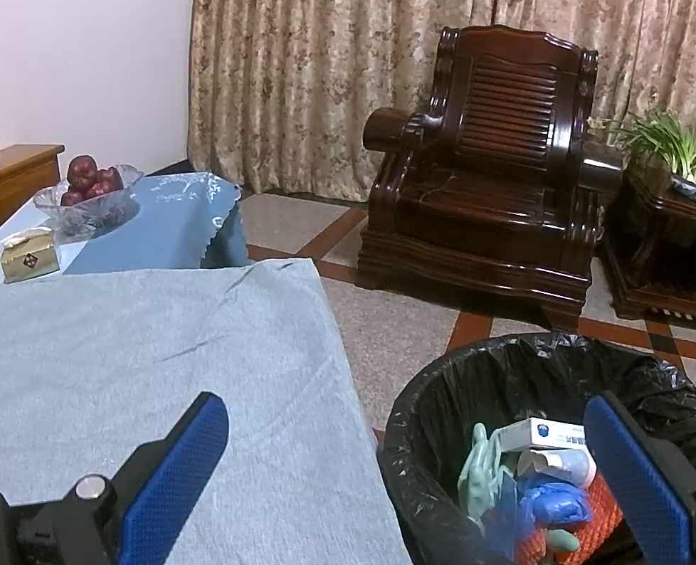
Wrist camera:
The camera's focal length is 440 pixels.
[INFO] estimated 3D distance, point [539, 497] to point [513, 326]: 1.084 m.
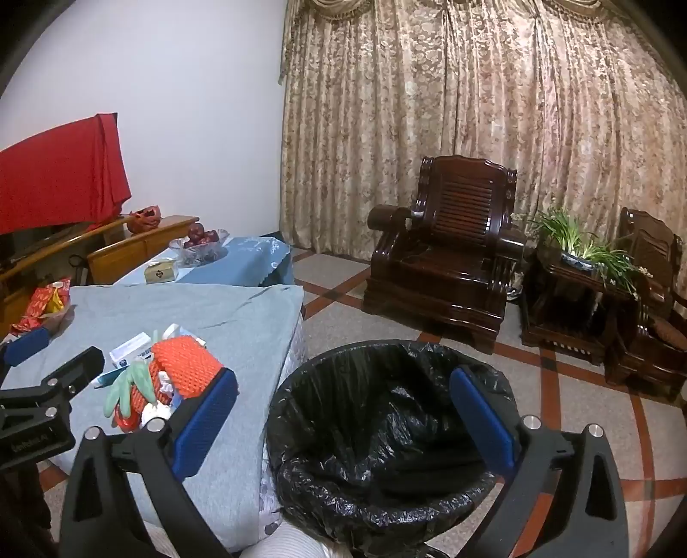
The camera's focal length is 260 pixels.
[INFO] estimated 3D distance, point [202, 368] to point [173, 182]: 1.981 m.
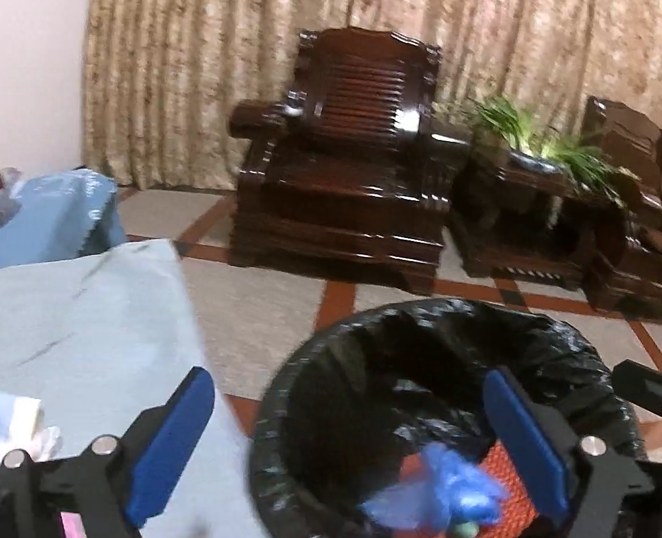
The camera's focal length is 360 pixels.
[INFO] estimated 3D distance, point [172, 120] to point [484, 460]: 2.303 m.
